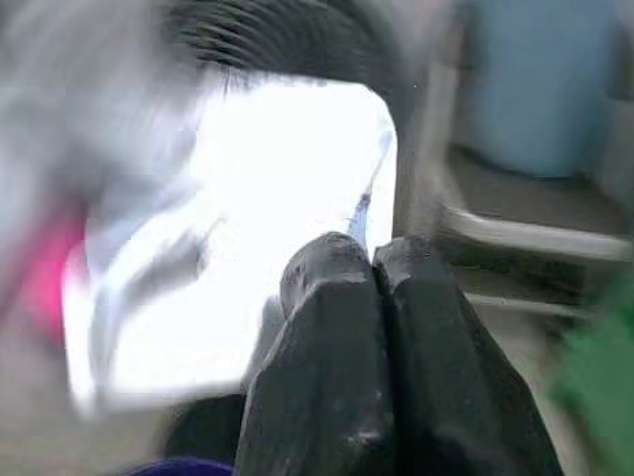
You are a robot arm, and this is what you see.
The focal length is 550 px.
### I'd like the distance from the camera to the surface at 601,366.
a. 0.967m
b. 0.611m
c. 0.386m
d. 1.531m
a. 0.967m

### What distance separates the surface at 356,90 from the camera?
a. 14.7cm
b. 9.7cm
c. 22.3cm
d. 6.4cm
a. 14.7cm

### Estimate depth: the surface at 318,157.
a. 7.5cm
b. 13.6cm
b. 13.6cm

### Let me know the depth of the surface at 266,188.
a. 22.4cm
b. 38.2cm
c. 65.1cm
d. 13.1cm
d. 13.1cm

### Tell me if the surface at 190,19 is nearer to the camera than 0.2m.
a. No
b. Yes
a. No

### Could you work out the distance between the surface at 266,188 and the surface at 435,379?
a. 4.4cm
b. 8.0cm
b. 8.0cm

